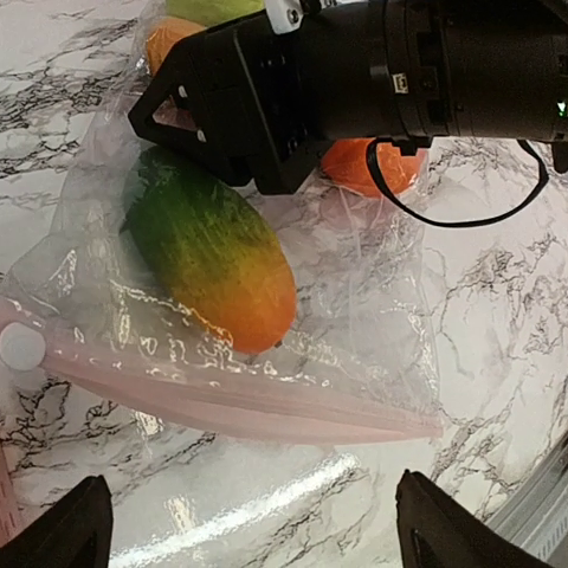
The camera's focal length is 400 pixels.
If the orange pumpkin located at column 399, row 173's image x-coordinate (increasing rightward) were mistakenly reported using the green-to-orange mango located at column 213, row 255's, would the value be too large or too small?
Too small.

If a strip of tape covers one side edge of the picture far enough to hide the green-to-orange mango located at column 213, row 255 but not the orange pumpkin located at column 399, row 173, which edge is it on: right or left?
Left.

